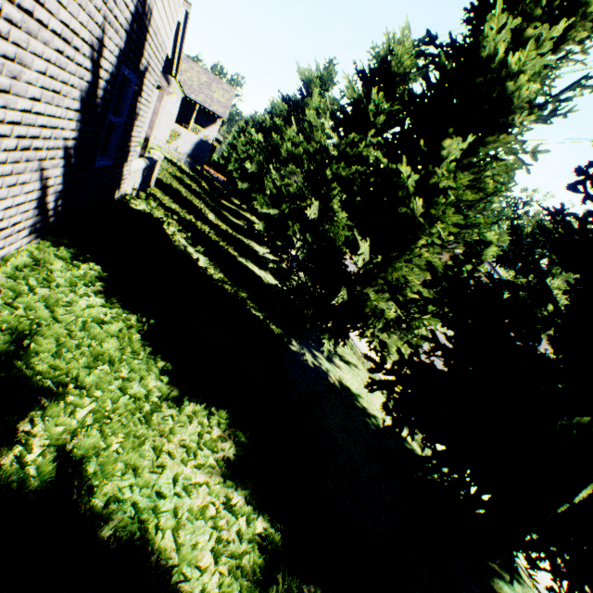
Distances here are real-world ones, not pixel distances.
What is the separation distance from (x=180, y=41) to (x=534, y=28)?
25.2ft

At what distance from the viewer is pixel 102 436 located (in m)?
2.25

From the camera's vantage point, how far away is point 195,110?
38.7m

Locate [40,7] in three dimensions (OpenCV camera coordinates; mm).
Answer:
(-2017, -2272, 2334)

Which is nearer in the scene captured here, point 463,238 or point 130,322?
point 130,322

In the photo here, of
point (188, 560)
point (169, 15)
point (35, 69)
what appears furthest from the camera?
point (169, 15)

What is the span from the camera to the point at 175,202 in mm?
14242

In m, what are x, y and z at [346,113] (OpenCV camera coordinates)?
(1.95, -7.06, 11.44)

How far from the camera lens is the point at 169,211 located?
36.5 feet

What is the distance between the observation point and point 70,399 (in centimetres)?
218

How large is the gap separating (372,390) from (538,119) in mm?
7203

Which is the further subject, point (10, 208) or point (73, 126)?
point (73, 126)

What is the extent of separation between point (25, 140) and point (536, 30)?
8.57m

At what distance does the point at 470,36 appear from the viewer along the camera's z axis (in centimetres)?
667

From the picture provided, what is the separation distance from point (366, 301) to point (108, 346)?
5204 mm

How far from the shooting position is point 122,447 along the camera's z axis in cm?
234

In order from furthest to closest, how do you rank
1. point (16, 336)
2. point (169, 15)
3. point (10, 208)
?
point (169, 15) > point (10, 208) > point (16, 336)

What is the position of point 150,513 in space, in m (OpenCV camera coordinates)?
(-1.05, 1.56, 2.12)

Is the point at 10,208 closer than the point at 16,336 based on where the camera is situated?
No

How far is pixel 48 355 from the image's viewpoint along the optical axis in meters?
2.24

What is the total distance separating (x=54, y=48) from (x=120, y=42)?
186 centimetres

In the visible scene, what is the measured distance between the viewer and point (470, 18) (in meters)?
6.66

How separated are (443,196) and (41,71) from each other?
7.31m
